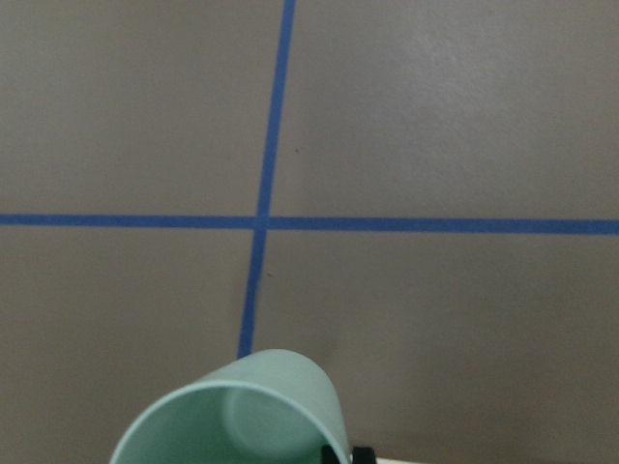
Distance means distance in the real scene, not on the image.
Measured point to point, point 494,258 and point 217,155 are 214 millimeters apart.
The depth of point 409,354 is 288 millimeters.
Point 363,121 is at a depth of 329 millimeters.
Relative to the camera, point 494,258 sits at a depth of 291 millimeters.
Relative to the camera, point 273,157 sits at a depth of 337 millimeters.
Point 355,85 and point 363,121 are 30 millimeters apart.
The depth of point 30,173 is 377 millimeters.
